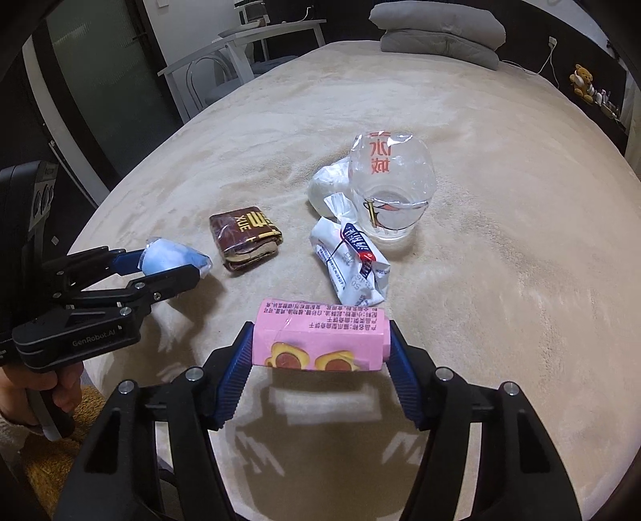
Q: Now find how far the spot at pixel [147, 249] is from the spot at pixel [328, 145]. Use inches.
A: Approximately 9.3 inches
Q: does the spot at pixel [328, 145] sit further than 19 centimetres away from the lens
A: Yep
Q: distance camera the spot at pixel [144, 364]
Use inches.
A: Approximately 7.0 inches
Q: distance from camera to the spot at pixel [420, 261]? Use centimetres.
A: Approximately 18.6 centimetres
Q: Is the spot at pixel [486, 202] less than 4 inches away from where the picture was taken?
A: Nope
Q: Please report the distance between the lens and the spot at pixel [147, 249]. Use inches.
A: Approximately 6.4 inches
